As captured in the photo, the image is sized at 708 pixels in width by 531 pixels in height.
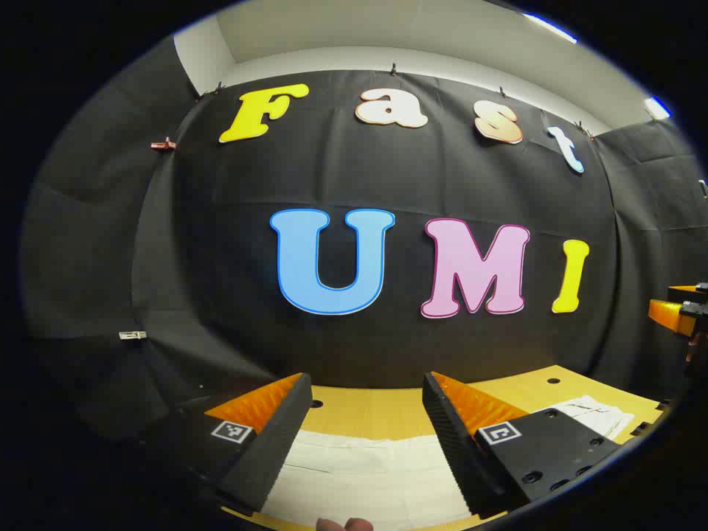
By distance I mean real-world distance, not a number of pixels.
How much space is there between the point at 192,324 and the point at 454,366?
0.869 m

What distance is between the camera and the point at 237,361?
26.66 inches

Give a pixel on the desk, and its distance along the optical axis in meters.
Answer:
[369, 409], 0.577 meters

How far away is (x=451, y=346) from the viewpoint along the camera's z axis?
62.7cm

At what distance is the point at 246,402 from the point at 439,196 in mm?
629

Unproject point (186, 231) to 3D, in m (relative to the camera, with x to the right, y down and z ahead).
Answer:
(-0.532, -0.124, 0.608)

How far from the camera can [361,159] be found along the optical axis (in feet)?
1.870

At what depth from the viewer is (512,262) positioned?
0.574m

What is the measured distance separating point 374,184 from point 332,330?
46.9 centimetres

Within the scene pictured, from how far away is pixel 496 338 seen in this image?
62.5 cm

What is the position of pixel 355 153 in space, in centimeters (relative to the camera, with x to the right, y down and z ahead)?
(-0.1, -34.3, 56.9)

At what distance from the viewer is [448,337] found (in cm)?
62.3

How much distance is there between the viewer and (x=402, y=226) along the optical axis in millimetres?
598

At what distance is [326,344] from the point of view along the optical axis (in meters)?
0.655

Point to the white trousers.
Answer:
[369, 476]

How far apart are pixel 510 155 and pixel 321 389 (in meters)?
1.077
